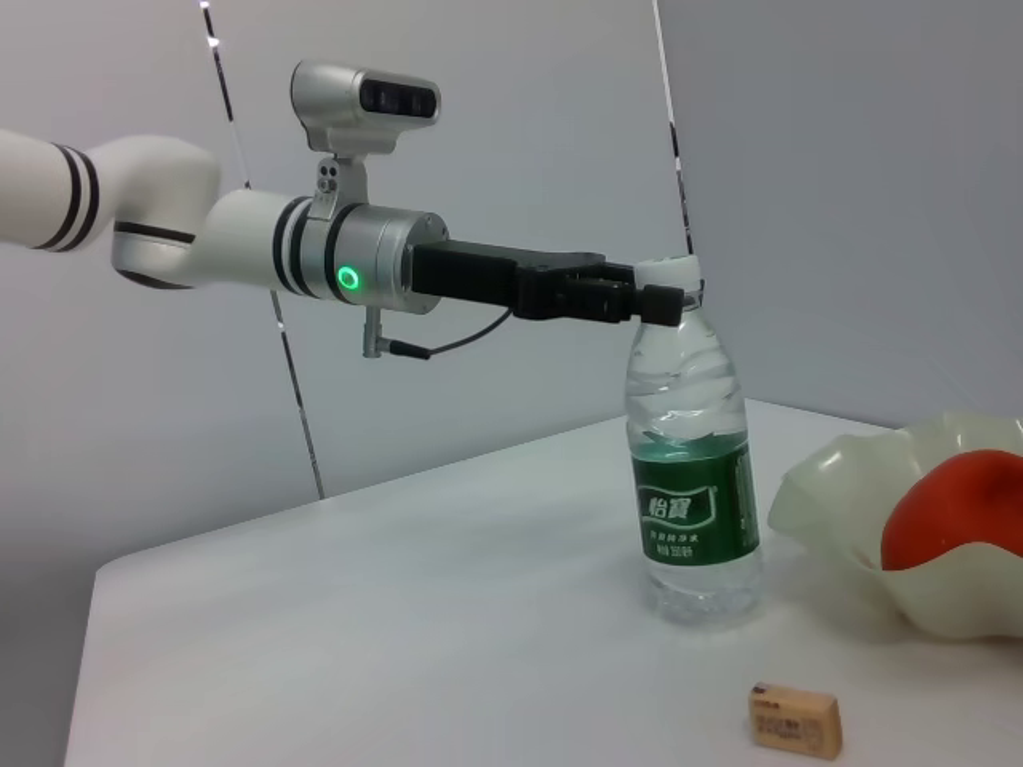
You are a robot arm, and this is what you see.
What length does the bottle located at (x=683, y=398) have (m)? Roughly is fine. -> 0.18 meters.
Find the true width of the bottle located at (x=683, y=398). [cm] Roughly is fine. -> 6 centimeters.
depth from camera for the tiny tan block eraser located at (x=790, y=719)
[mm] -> 370 millimeters.
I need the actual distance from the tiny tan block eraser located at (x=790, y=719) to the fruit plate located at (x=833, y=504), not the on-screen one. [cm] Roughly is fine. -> 19 centimeters.
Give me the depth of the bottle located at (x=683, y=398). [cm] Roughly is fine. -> 47 centimeters.
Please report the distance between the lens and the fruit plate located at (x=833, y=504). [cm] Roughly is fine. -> 54 centimeters.
